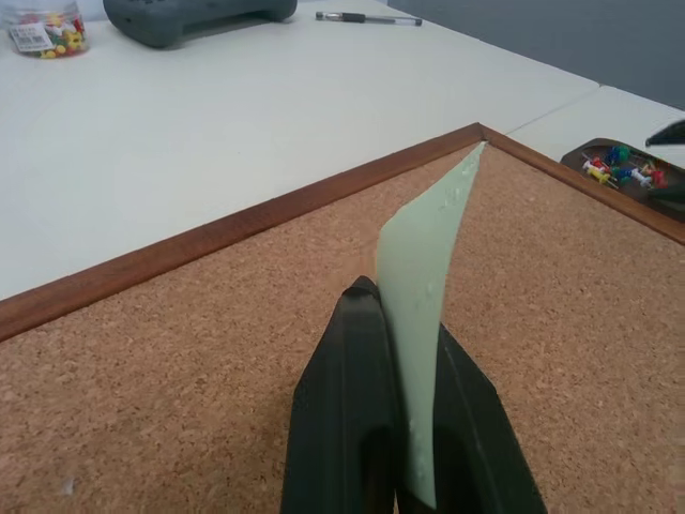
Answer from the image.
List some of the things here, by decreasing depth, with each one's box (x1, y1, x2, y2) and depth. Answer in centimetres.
- black pen: [316, 12, 423, 26]; 54.8 cm
- clear plastic jar: [2, 0, 88, 59]; 35.2 cm
- colorful push pin: [605, 146, 630, 166]; 30.4 cm
- brown tray: [561, 138, 685, 222]; 29.7 cm
- colorful push pin: [652, 169, 668, 188]; 28.8 cm
- colorful push pin: [583, 161, 615, 187]; 27.8 cm
- cork board: [0, 148, 685, 513]; 13.7 cm

